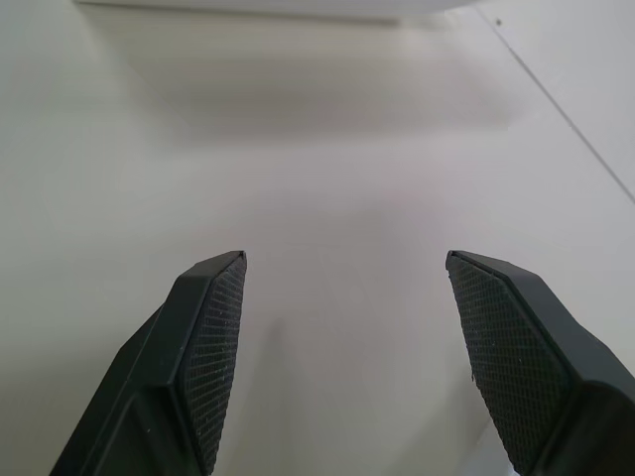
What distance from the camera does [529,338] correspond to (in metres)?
0.065

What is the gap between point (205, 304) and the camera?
0.230 ft

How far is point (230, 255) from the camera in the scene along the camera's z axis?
0.092 meters

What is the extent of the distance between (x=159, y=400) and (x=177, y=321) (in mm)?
13

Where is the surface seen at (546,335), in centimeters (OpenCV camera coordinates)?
(3.8, 1.6, 6.3)

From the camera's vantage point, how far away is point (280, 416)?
0.105 metres

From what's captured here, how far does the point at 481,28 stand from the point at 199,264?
0.925ft

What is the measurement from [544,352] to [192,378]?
0.056 metres

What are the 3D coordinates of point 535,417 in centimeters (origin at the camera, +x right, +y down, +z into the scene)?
(3.7, 3.0, 6.4)

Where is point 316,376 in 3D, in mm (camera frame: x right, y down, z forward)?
(1, 41, 116)

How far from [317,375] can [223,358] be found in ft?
0.151

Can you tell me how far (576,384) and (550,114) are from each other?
9.42 inches

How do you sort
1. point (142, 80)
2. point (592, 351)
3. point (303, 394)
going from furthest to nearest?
point (142, 80) → point (303, 394) → point (592, 351)

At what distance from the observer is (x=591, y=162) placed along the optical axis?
0.759ft

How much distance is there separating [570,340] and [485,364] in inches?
0.88

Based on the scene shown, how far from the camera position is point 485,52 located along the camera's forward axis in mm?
258

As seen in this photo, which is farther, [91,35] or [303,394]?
[91,35]

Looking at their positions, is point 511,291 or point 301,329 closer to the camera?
point 511,291

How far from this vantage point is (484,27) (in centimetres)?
27.3

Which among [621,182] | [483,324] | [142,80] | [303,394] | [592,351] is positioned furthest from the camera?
[621,182]

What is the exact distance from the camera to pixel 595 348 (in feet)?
0.197

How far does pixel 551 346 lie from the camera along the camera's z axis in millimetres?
61

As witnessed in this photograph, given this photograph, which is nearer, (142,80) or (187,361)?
(187,361)
